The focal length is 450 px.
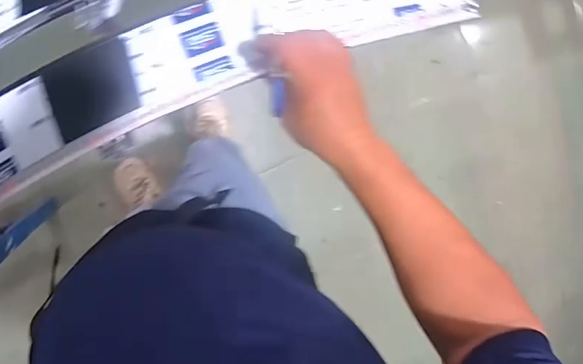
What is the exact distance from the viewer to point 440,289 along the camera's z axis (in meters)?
0.377

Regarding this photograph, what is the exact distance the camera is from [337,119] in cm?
41.3

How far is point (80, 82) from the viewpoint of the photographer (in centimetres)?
42.7

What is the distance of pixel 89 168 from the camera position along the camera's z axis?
125.9cm

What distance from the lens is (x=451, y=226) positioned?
1.287ft

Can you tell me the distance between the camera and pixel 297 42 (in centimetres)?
41.2

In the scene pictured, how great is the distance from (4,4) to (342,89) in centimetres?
36.6

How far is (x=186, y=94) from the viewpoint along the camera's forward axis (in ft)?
1.485

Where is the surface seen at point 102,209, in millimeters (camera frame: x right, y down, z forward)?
(-568, 64, 1271)

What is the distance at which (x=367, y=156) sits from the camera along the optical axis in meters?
0.414

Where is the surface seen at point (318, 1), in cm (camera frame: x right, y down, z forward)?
(2.9, -21.1, 49.2)

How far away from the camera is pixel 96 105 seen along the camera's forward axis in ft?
1.422

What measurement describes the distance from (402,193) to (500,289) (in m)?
0.126

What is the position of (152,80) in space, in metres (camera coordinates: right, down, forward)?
(-0.143, -0.109, 0.446)
